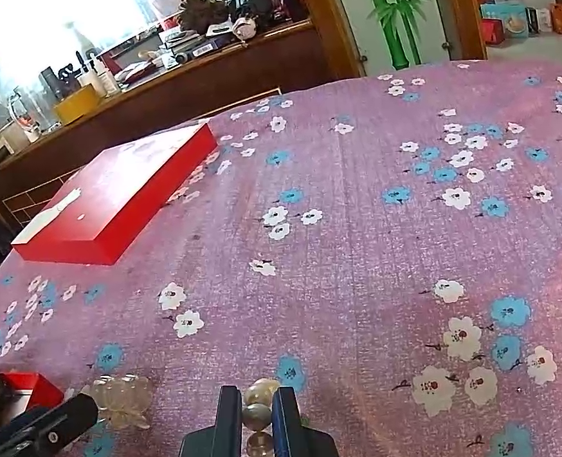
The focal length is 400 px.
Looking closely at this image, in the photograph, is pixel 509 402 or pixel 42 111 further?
pixel 42 111

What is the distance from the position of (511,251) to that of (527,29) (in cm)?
387.2

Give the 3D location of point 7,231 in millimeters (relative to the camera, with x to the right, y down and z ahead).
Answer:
(-945, -28, 1141)

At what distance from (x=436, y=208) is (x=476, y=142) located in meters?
0.11

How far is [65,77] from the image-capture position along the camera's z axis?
2.712 feet

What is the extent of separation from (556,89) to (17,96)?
104.3 centimetres

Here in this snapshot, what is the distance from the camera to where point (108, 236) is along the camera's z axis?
0.38 meters

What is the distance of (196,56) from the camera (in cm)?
69.9

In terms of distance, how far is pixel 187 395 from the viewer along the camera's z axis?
0.22 metres

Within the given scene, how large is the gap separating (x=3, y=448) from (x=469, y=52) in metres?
0.81

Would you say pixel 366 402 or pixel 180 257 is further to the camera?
pixel 180 257

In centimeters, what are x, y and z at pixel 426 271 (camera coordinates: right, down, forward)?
(9.3, 2.5, 24.1)

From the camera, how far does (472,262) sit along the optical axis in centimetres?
23.4

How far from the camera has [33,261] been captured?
0.47m

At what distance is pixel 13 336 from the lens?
1.138ft

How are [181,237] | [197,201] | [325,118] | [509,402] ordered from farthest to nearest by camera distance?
1. [325,118]
2. [197,201]
3. [181,237]
4. [509,402]

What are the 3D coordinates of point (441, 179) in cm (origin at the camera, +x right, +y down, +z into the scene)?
(13.4, -4.4, 31.1)

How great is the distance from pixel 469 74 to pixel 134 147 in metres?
0.49

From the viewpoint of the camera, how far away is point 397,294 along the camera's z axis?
0.23m

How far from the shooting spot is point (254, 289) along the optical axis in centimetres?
27.7

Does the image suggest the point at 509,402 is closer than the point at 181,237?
Yes

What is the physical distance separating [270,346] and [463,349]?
115 millimetres

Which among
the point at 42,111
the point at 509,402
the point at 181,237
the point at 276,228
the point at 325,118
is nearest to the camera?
the point at 509,402
